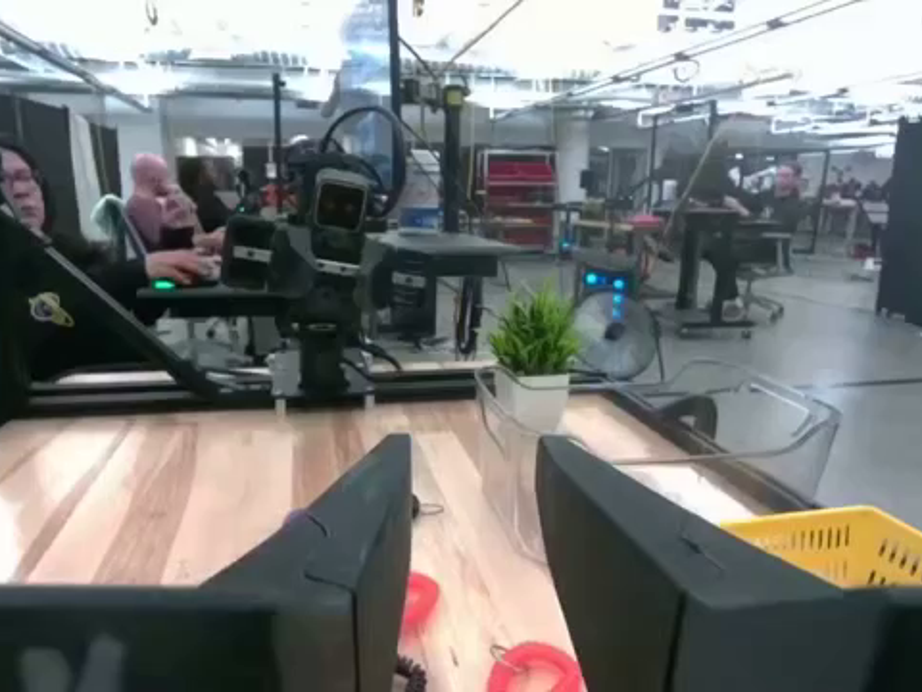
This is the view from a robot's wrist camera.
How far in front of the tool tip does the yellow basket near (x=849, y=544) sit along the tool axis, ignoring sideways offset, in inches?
9.7 in
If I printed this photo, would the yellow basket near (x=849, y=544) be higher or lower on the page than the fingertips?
lower
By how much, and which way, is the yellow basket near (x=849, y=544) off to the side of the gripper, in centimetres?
right 27.8 cm
